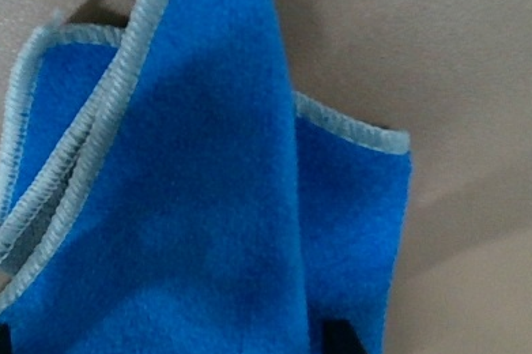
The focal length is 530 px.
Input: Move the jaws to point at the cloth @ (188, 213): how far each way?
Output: To line the gripper up with the cloth @ (188, 213), it should move 0.7 centimetres right and 4.4 centimetres up.
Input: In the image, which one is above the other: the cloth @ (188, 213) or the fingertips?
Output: The cloth @ (188, 213) appears above the fingertips in the image.
